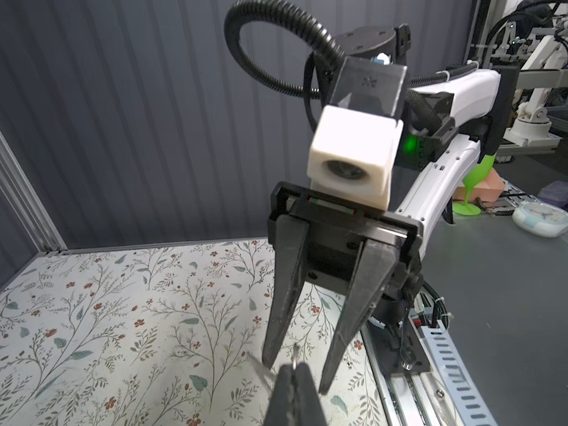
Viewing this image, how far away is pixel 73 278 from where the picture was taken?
0.61 m

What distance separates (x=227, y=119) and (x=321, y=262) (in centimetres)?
48.6

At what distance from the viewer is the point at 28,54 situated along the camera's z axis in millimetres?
549

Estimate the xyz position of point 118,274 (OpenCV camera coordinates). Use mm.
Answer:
(-355, 125, 608)

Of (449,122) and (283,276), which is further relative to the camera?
(449,122)

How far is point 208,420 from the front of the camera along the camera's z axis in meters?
0.36

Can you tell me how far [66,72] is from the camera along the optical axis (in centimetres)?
56.4

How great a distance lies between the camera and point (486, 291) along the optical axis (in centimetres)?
50.2

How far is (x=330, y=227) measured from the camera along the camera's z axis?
0.561ft

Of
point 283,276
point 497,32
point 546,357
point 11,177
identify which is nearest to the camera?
point 283,276

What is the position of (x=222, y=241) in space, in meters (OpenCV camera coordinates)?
(-0.147, 0.067, 0.681)

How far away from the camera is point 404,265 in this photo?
0.19 metres

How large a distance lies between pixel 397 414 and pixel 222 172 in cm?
54.8

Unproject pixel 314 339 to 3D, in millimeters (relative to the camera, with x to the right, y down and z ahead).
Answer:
(50, 192, 447)

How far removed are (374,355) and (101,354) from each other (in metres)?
0.43

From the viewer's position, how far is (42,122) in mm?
610

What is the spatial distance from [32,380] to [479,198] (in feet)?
3.33

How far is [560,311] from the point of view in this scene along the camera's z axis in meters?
0.45

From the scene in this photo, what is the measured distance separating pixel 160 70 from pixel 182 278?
39.3cm

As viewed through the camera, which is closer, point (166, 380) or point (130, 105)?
point (166, 380)

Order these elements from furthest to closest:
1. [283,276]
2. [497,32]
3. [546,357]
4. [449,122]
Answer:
[497,32] → [546,357] → [449,122] → [283,276]

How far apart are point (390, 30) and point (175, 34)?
477 millimetres

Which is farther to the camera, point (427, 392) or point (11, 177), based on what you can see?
point (11, 177)
